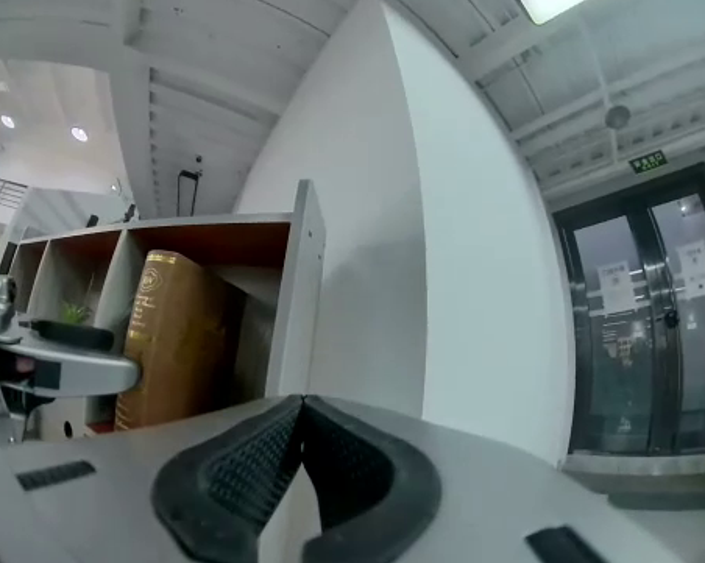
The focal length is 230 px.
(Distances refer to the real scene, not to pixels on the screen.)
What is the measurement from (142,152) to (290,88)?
1725mm

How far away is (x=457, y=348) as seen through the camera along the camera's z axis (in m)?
0.268

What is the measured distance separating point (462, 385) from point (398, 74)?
1.796 feet

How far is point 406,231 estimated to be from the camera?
11.56 inches

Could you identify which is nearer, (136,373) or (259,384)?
(136,373)

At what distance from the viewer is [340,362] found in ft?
1.052

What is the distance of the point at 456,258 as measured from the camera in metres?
0.305

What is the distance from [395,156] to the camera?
344 mm

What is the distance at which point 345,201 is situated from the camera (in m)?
0.429

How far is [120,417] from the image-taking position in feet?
0.431

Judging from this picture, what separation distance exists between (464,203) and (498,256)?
0.434 ft

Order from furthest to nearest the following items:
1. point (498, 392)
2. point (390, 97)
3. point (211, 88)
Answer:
1. point (211, 88)
2. point (390, 97)
3. point (498, 392)

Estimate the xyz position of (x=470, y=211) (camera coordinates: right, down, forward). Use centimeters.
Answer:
(19.9, -11.5, 37.6)

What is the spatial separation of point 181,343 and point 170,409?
6.8 centimetres

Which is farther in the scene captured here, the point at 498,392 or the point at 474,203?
the point at 474,203

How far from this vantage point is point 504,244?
1.537 ft

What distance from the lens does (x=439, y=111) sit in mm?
434

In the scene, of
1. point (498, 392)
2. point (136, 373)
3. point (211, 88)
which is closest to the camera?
point (136, 373)

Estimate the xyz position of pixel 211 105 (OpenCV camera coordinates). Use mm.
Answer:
(-1085, -1464, 1421)

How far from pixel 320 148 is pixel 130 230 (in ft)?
1.776

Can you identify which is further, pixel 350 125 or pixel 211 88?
pixel 211 88

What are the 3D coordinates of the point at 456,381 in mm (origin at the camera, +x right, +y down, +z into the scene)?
(122, 113, 257)

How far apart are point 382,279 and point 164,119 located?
249.7cm
